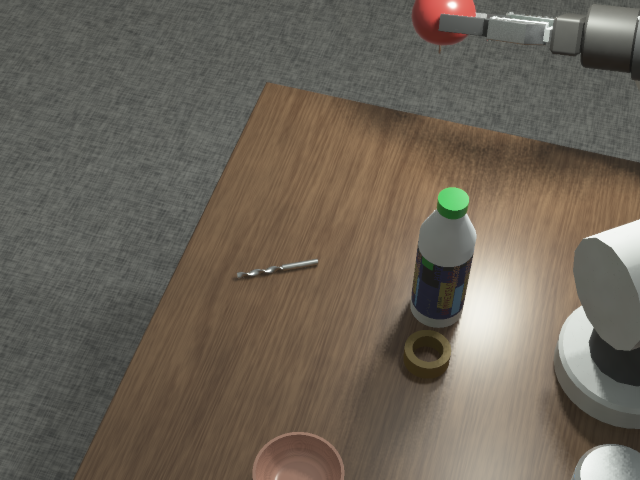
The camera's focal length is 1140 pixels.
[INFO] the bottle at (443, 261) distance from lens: 4 feet
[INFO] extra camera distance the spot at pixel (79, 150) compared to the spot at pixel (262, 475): 4 feet
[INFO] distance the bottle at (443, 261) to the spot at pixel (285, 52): 5 feet
